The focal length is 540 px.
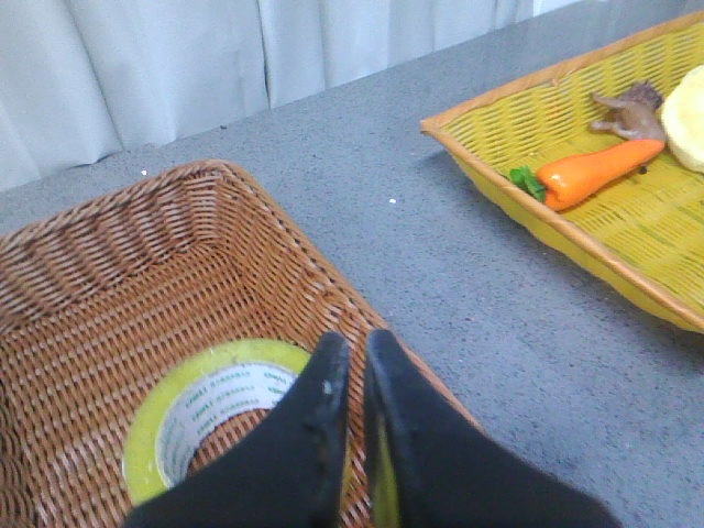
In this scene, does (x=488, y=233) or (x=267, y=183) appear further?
(x=267, y=183)

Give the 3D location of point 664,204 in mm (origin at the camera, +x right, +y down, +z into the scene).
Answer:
(265, -32, 464)

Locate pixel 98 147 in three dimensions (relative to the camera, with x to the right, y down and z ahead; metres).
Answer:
(-0.251, -0.093, 0.538)

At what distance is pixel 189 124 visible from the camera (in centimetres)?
56.4

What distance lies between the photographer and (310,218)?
0.47 meters

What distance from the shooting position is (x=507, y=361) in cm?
36.4

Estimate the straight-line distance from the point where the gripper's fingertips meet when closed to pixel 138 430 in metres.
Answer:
0.20

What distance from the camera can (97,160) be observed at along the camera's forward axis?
0.54 meters

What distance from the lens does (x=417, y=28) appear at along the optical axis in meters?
0.67

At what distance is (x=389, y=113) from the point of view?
0.60 meters

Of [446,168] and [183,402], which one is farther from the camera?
[446,168]

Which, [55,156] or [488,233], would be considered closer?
[488,233]

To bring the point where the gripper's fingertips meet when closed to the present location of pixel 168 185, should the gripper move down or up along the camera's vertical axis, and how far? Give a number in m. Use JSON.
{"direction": "up", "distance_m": 0.076}

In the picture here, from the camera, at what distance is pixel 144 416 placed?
0.28 m

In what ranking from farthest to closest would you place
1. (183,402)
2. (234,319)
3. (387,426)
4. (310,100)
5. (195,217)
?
(310,100) > (195,217) > (234,319) > (183,402) > (387,426)

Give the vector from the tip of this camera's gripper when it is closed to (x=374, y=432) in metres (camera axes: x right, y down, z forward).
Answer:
(0.004, -0.003, -0.031)

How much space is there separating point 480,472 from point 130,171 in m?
0.53

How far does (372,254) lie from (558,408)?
0.581 ft

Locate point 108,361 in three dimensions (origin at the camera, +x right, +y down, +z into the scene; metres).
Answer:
(-0.162, 0.079, 0.361)

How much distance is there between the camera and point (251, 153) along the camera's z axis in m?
0.55

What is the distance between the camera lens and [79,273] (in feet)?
1.30

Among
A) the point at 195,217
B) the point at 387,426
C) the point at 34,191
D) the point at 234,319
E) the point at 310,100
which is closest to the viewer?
the point at 387,426

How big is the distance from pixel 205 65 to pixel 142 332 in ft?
0.92

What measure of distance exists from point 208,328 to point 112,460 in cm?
9.8

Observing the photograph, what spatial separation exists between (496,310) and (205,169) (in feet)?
0.80

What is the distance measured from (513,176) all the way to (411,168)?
0.12 metres

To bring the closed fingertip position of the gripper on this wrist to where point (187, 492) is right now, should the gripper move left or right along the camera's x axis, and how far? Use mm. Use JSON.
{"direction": "left", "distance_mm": 17}
